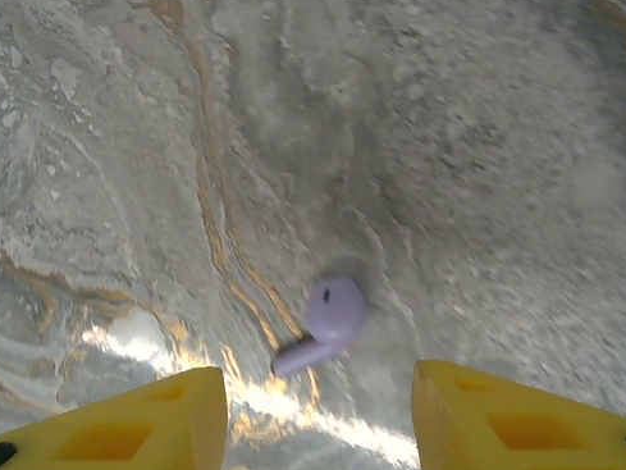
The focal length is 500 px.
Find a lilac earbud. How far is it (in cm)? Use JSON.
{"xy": [338, 309], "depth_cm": 12.9}
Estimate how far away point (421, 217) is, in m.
0.125
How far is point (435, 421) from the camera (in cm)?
7.8
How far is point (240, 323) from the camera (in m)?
0.137
